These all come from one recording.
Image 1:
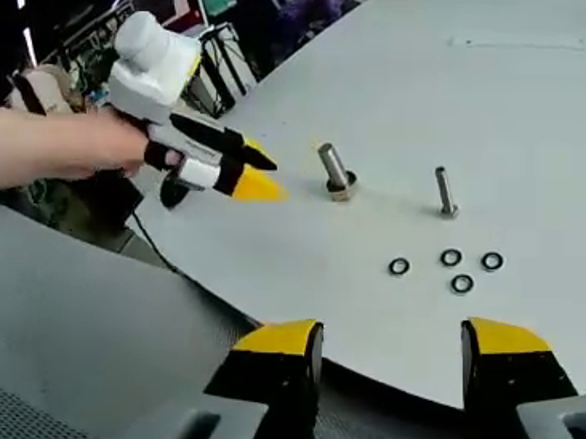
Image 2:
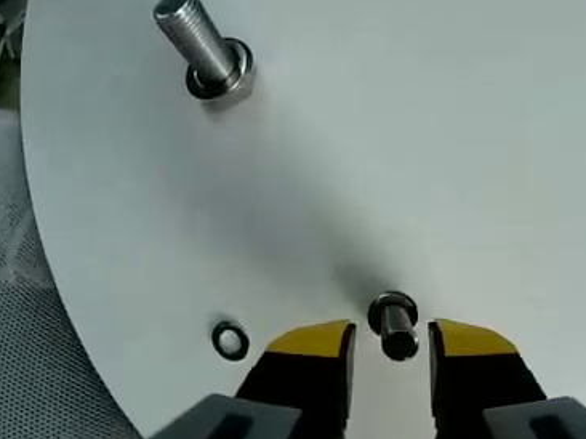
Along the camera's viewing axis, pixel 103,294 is 18 centimeters out.
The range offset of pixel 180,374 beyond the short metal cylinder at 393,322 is 5 centimeters.
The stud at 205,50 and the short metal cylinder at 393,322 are 13 centimeters apart.
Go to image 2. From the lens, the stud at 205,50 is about 13 centimeters away.
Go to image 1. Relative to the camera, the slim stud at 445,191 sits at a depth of 28 centimeters.
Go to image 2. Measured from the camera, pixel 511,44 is 14 centimeters away.
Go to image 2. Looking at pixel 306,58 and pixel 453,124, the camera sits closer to pixel 453,124.
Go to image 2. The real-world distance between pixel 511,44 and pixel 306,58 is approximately 11 centimeters.
